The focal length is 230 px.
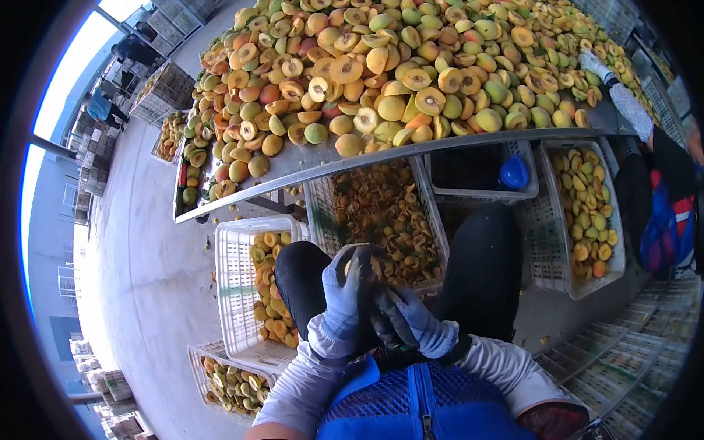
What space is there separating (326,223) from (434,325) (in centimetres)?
51.9

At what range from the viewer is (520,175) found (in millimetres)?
511

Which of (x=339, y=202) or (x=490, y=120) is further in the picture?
(x=339, y=202)

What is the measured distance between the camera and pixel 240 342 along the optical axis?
0.749 meters

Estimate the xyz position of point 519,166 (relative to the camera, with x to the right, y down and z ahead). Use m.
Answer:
(0.476, -0.159, 0.503)

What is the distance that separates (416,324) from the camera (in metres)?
0.254

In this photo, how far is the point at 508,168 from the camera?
21.26 inches

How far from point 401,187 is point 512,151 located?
45.4 cm

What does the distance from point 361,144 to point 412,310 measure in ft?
1.230

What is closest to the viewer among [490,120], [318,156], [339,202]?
[490,120]

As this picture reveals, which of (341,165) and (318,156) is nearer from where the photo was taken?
(341,165)

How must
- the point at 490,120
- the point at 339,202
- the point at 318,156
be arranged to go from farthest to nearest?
the point at 339,202 → the point at 318,156 → the point at 490,120

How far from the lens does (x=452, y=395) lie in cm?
18.3

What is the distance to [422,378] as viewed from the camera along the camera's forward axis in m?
0.211

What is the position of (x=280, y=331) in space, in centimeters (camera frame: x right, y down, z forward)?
(-31.1, 46.6, 84.0)

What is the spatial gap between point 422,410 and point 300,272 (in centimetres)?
34.5

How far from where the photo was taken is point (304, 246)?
47.3 cm

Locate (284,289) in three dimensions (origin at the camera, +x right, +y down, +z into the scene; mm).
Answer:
(-143, 144, 444)

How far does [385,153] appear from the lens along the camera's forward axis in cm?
43.9

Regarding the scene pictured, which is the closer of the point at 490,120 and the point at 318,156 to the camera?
the point at 490,120

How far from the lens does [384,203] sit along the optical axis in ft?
2.655

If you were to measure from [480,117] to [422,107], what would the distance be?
0.441 ft

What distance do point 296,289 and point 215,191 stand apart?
0.374m
